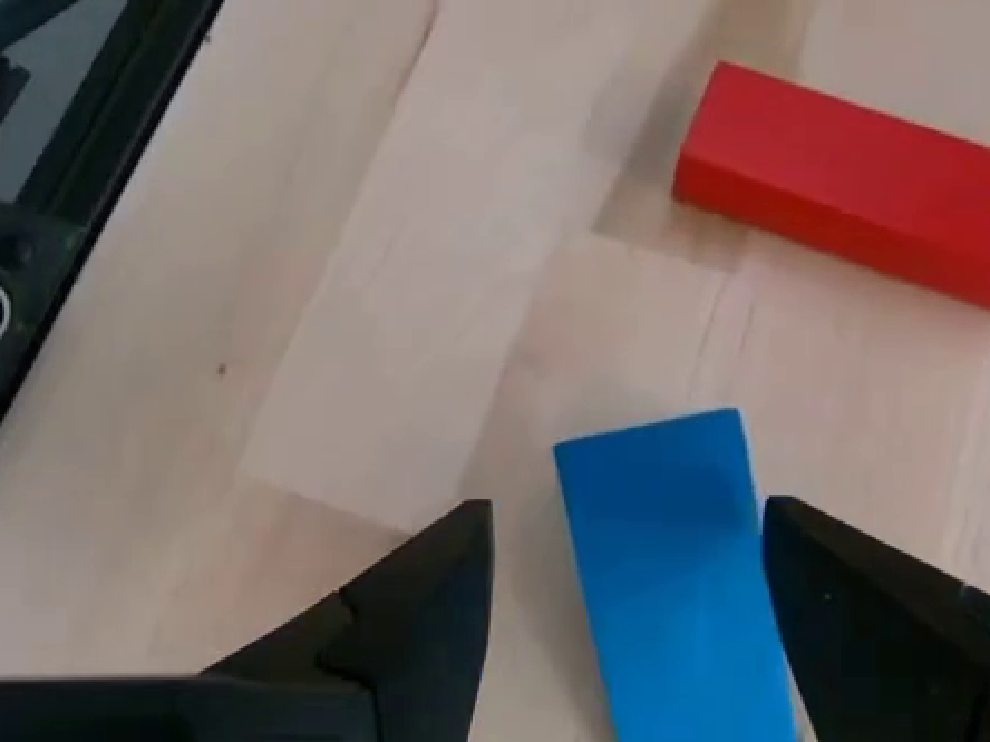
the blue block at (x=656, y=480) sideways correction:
right: 4 mm
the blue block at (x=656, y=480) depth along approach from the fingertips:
10 mm
